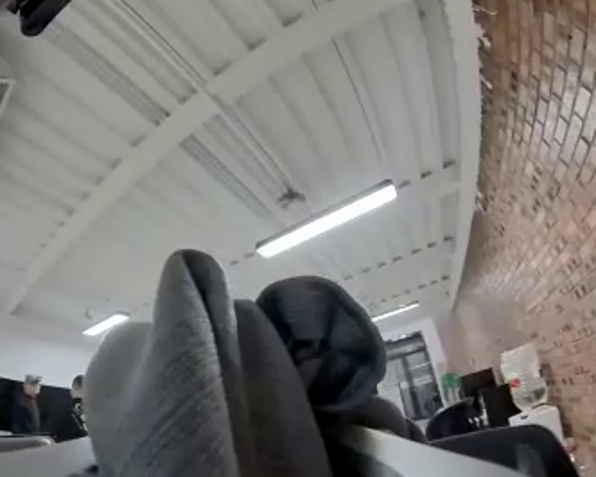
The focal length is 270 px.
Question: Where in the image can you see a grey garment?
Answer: (187, 434)

